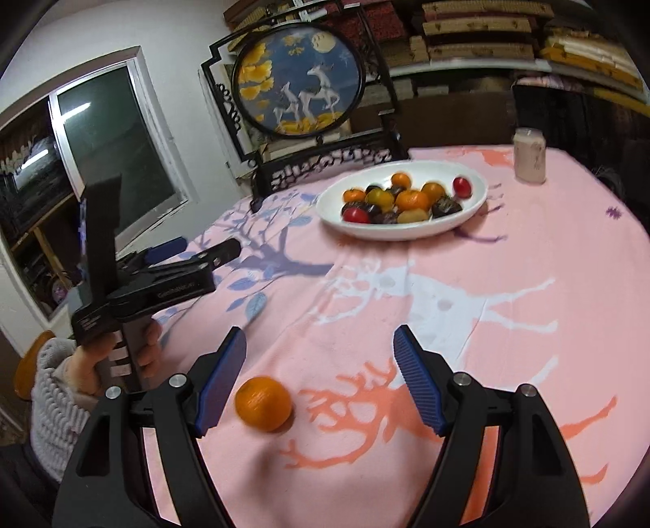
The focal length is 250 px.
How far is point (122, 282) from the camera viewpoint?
13.8 centimetres

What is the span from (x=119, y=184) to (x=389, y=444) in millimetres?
245

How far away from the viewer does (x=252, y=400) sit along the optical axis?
5.53 inches

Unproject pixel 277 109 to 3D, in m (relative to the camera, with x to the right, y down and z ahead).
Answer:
(-0.102, -0.361, 0.493)

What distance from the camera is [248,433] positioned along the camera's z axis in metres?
0.148

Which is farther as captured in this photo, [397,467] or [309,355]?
[309,355]

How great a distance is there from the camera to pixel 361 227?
0.888ft

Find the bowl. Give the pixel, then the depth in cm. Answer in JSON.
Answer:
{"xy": [406, 234], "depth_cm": 25.4}

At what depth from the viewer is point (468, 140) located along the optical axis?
0.914 metres

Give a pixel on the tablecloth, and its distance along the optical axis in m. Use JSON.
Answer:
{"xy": [467, 305], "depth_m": 0.183}

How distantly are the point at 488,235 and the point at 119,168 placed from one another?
1.596m

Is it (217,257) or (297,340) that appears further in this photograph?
(297,340)

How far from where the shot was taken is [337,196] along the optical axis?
411 millimetres

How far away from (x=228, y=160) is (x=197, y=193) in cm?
30.3

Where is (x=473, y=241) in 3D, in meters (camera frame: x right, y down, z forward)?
(0.172, -0.028, 0.245)

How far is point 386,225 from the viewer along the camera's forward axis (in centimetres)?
27.9

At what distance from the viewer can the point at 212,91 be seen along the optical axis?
1.519 feet

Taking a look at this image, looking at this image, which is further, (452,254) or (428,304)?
(452,254)

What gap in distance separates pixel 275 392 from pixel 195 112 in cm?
159.8
